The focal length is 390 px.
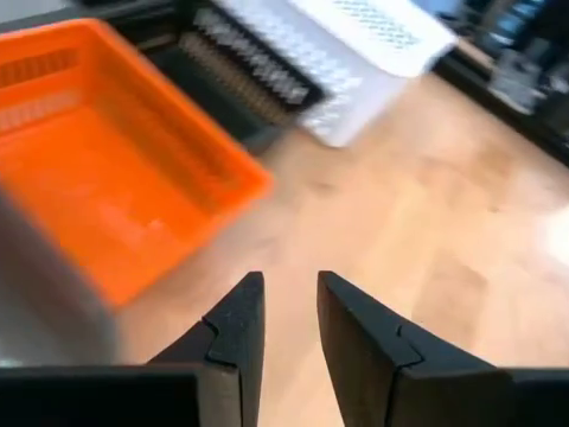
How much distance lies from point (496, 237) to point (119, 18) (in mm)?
360

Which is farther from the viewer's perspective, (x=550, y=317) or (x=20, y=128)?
(x=550, y=317)

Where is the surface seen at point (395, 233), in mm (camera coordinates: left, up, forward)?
(-86, -15, 308)

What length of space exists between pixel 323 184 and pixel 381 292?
93 millimetres

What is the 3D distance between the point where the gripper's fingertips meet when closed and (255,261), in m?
0.13

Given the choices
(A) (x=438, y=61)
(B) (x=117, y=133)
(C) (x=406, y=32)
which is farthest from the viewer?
(A) (x=438, y=61)

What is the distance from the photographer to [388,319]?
0.08 meters

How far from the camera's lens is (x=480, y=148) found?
44.6cm

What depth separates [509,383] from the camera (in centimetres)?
3.8

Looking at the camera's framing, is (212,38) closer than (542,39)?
Yes

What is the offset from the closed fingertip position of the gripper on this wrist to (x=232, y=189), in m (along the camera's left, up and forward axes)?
(0.030, 0.034, 0.105)

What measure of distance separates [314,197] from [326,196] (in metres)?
0.01

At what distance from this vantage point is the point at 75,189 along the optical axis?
8.49 inches

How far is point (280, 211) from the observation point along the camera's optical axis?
27.3cm

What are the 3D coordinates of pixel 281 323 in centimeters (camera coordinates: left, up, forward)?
(0.2, -6.4, 22.4)

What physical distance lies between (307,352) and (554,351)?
20.8cm

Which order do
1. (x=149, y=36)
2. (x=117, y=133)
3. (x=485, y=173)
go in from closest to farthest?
(x=117, y=133) → (x=149, y=36) → (x=485, y=173)

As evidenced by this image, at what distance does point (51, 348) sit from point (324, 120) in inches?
10.04

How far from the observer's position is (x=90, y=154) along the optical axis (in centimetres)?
23.2

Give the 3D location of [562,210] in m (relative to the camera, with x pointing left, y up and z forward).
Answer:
(-0.299, 0.003, 0.437)

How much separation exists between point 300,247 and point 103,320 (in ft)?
0.55

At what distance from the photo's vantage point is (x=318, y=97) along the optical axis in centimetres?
28.4

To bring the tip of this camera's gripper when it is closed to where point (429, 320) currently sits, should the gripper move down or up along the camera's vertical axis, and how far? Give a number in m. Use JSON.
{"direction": "down", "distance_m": 0.054}

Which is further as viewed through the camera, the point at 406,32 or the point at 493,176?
the point at 493,176

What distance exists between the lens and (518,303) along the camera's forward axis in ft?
1.05

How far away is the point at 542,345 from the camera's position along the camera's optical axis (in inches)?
11.87

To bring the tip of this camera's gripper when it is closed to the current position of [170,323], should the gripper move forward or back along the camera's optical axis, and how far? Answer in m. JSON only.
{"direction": "forward", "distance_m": 0.087}
